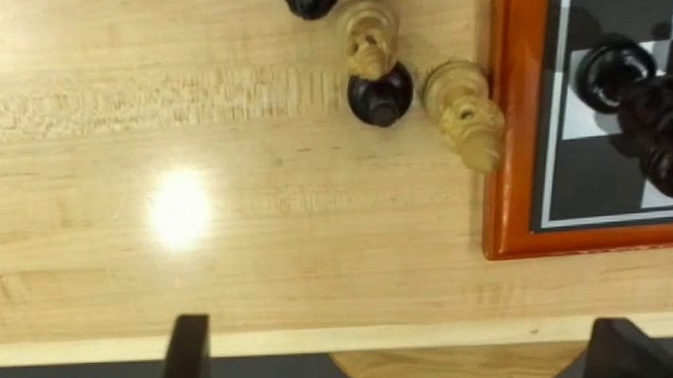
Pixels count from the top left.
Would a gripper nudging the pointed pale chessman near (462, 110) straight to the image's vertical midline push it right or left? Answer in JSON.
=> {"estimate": "left"}
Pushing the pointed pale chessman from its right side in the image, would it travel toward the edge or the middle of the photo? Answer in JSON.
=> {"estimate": "the middle"}
